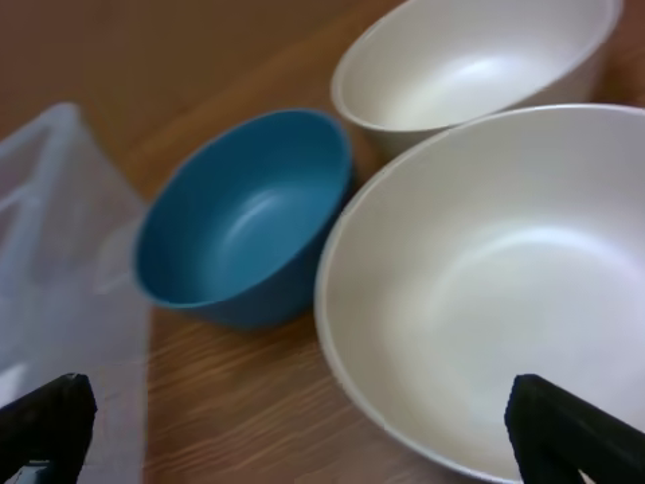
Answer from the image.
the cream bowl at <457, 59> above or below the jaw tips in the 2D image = above
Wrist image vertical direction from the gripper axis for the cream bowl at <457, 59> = up
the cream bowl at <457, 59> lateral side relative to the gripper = right
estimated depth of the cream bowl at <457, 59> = 34.4 cm
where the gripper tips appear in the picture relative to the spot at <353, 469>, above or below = above
